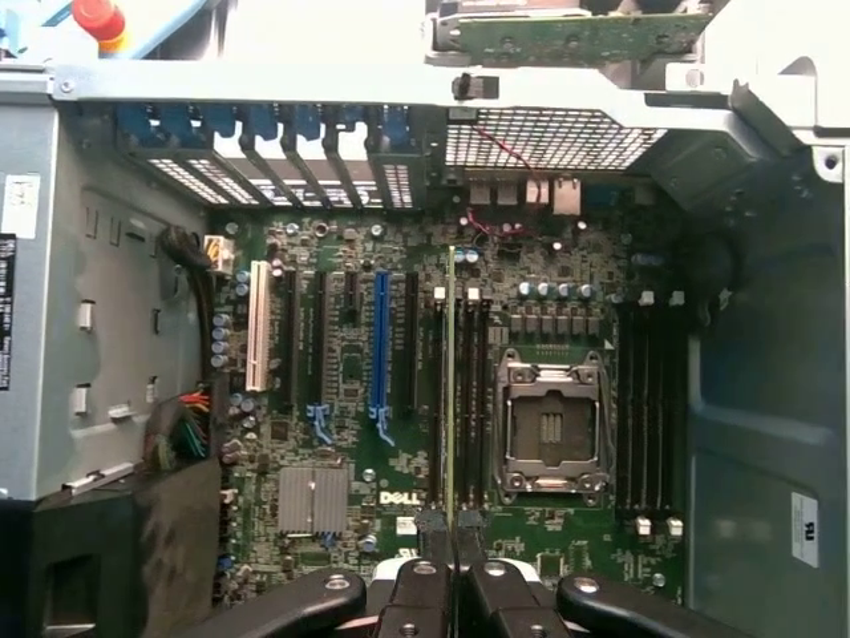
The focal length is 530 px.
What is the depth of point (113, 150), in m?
0.253
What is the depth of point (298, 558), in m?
0.349
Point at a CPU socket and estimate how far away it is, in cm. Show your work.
Location: (553, 437)
Edges: (550, 492), (554, 364)
Size in pixels = √((554 - 550)² + (492 - 364)²) = 128 px
Physical size ≈ 8.4 cm
Distance = focal length × physical size / size in pixels = 530 × 8.4 / 128 = 34.8 cm
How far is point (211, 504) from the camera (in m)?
0.316
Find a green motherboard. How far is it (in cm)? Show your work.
Location: (376, 422)
Edges: (231, 400), (680, 393)
Size in pixels = √((680 - 231)² + (400 - 393)²) = 449 px
Physical size ≈ 30.1 cm
Distance = focal length × physical size / size in pixels = 530 × 30.1 / 449 = 35.5 cm
